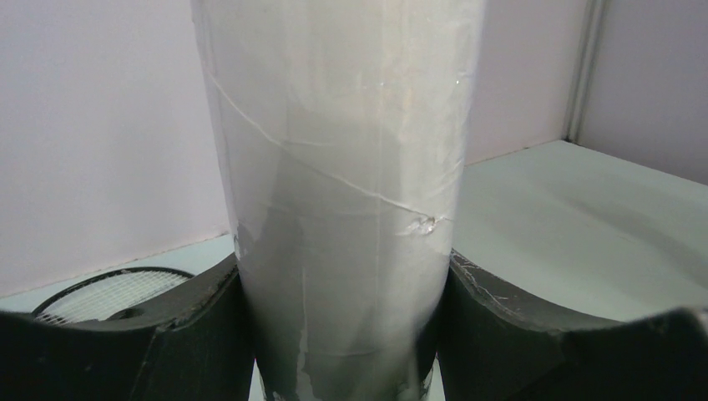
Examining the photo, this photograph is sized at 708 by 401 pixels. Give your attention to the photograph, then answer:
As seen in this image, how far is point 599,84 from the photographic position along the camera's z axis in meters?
0.770

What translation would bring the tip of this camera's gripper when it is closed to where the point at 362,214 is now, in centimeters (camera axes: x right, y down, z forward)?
(0.4, -1.5, -7.8)

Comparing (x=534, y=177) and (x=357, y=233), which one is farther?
(x=534, y=177)

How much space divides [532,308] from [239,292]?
74mm

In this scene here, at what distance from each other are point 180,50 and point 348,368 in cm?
52.3

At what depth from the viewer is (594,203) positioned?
572 mm

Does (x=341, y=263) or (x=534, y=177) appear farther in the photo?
(x=534, y=177)

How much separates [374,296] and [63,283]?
61.5 centimetres

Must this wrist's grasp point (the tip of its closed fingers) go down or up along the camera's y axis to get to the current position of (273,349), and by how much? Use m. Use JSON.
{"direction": "down", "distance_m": 0.022}

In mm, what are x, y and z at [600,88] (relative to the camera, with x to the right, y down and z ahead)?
(529, -243, 770)

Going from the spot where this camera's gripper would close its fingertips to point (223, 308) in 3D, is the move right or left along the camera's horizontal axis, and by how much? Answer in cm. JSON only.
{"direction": "left", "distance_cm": 3.0}

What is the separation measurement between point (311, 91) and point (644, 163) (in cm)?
90.0

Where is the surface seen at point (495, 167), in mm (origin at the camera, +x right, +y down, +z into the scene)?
(281, -69, 725)

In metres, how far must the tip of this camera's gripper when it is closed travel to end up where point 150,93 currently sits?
0.471

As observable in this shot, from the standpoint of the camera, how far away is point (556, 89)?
78.8cm

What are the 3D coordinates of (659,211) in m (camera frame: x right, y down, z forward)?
(0.455, 0.016, 0.534)

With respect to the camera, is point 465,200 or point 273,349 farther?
point 465,200

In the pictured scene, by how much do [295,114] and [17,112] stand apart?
56.6cm

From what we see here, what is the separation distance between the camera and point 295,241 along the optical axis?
7.5 cm

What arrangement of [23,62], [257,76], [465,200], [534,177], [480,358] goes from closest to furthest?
[257,76]
[480,358]
[23,62]
[465,200]
[534,177]

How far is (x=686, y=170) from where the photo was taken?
66.6 cm

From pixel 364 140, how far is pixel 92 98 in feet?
1.787

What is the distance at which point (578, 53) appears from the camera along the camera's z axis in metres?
0.769

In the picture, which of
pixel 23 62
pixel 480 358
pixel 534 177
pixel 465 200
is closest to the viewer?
pixel 480 358

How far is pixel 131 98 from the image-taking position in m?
0.482

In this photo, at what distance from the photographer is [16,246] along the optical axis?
49.6 centimetres

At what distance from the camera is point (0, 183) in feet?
1.515
